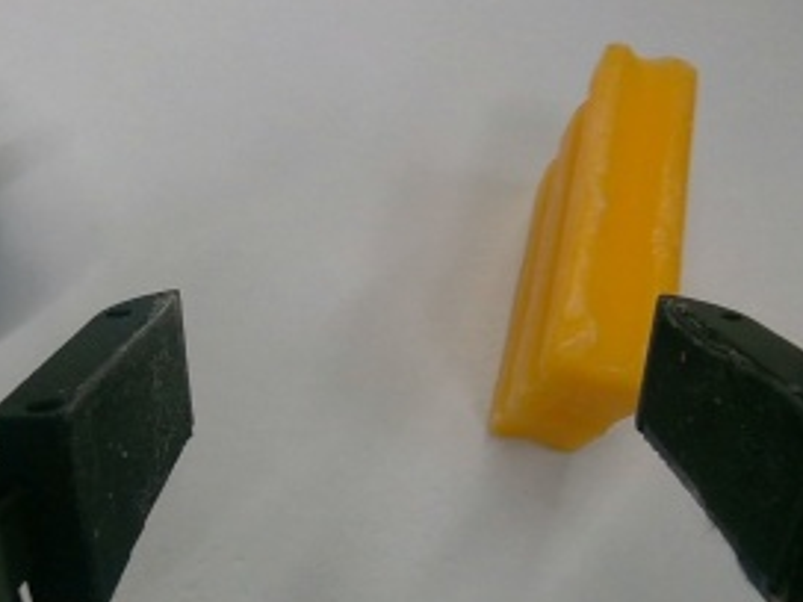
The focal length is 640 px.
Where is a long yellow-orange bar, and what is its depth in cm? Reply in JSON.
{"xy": [612, 199], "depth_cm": 16.6}
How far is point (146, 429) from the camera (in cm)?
9.0
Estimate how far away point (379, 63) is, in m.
0.274
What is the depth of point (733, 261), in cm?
24.4
